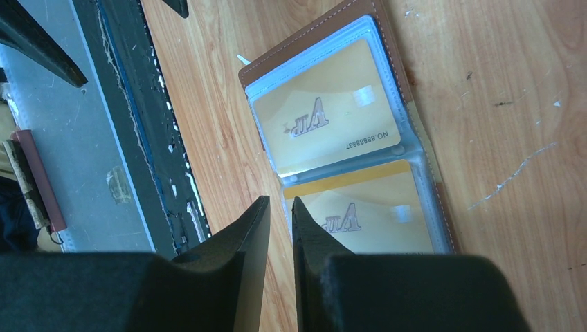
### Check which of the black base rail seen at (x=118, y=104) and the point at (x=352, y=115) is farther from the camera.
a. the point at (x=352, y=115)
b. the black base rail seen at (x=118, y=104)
b

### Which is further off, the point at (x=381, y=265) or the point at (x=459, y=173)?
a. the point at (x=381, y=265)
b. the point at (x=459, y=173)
b

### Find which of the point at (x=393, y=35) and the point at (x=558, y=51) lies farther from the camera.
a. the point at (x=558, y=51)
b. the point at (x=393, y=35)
b

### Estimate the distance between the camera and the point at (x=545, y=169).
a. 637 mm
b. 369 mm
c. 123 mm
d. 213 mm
c

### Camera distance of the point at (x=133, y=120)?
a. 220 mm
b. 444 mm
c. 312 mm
c

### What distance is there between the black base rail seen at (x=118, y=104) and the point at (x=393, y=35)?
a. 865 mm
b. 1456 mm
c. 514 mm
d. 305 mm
d

